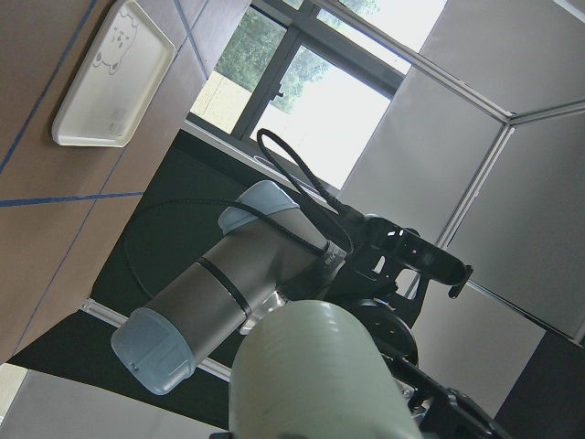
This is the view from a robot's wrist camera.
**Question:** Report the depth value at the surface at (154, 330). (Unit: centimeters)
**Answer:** The surface at (154, 330) sits about 39.5 cm away.

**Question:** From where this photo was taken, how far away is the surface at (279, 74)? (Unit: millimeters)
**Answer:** Maybe 2639 mm.

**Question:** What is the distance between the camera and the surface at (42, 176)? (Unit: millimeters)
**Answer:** 614 mm, roughly.

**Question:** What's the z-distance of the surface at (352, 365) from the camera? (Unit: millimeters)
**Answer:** About 138 mm from the camera.

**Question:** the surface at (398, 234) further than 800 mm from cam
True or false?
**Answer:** False

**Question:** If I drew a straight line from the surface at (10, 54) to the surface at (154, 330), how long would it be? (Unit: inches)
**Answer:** They're about 12.0 in apart.

